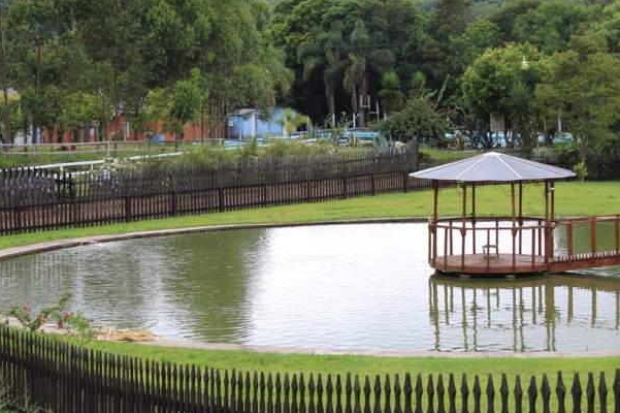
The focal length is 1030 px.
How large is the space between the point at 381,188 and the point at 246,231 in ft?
42.5

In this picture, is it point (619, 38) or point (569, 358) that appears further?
point (619, 38)

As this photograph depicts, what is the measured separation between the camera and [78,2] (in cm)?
5994

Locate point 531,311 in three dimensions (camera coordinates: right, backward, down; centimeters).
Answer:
(401, -1883, 189)

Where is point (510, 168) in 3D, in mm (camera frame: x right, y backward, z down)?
(4419, -22867, -837)

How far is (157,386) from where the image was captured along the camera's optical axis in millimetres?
9658

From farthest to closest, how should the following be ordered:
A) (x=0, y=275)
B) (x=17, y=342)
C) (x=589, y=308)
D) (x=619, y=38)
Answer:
1. (x=619, y=38)
2. (x=0, y=275)
3. (x=589, y=308)
4. (x=17, y=342)

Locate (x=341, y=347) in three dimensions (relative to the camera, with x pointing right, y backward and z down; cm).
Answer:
(47, -1540, 209)

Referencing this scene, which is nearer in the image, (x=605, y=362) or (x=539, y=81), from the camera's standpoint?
(x=605, y=362)

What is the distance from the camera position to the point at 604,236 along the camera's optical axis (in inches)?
1164

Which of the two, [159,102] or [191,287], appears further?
[159,102]

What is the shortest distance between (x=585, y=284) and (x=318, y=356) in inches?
380

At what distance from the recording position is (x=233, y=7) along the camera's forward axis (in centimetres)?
6833

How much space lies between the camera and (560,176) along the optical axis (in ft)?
74.0

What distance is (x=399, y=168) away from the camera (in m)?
44.3

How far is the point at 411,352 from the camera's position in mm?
14401

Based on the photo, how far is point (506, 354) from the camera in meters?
14.2

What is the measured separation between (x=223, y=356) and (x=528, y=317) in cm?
656

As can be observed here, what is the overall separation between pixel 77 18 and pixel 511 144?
28087 millimetres

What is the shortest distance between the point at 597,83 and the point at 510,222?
2094 cm

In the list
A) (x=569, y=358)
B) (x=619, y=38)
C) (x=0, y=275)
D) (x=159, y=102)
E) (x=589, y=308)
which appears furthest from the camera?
(x=159, y=102)

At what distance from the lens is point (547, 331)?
1684 centimetres

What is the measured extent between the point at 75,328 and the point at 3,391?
3234 mm
